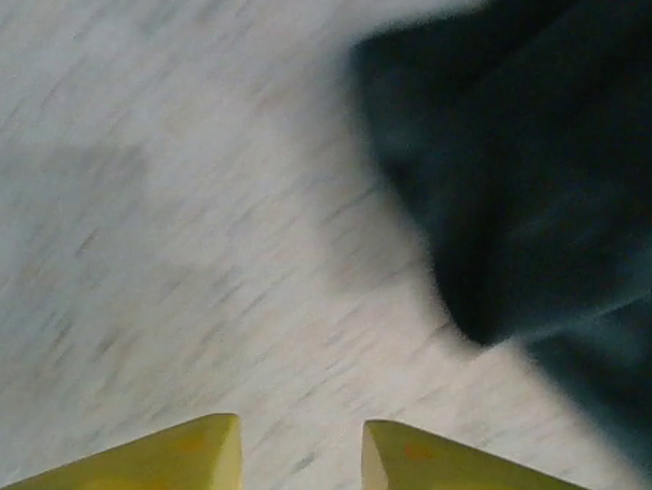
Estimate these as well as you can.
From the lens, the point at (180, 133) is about 13 centimetres away.
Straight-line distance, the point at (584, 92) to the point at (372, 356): 10 centimetres.
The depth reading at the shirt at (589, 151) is 17 centimetres.
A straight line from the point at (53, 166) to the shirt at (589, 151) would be 14 centimetres long.
